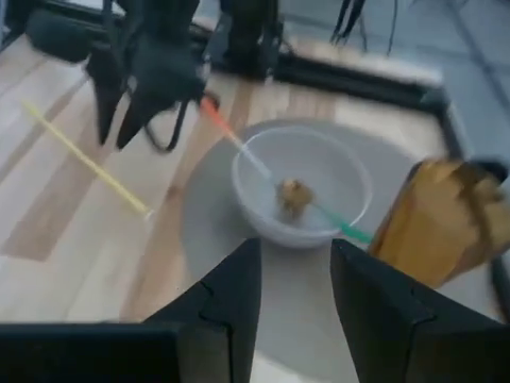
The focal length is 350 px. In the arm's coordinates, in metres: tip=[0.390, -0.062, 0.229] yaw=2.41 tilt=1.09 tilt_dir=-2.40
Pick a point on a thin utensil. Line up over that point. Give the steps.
Thin utensil: pixel (274, 175)
Spot straight below the gripper: below the image
Error right in the image: about 0.042 m
Error up in the image: about 0.248 m
Image right, in the arm's axes = (cos(yaw), sin(yaw)) = (cos(2.41), sin(2.41)) = (-0.744, 0.668)
Image up, in the arm's axes = (-sin(yaw), cos(yaw)) = (-0.668, -0.744)
Move = error right * image right + error up * image up = 0.042 * (-0.744, 0.668) + 0.248 * (-0.668, -0.744) = (-0.197, -0.156) m
Target = tip + move = (0.390, -0.062) + (-0.197, -0.156) = (0.193, -0.218) m
Length of the move = sqrt((-0.197)^2 + (-0.156)^2) = 0.251 m
Already lined up (within 0.02 m)? 0.251 >= 0.02, so no
